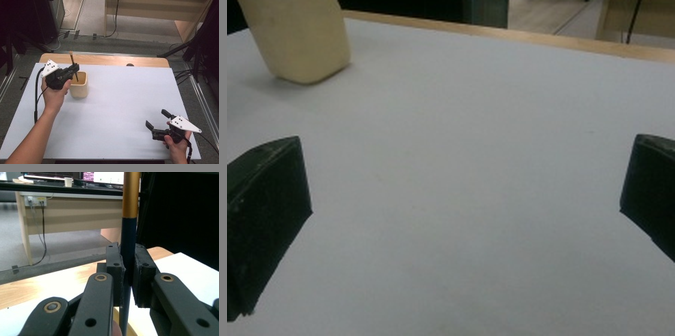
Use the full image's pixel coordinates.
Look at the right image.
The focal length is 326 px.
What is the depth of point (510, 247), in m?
0.19
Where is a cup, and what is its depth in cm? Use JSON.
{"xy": [293, 25], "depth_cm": 33.1}
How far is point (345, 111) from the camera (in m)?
0.33
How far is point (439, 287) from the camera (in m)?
0.17
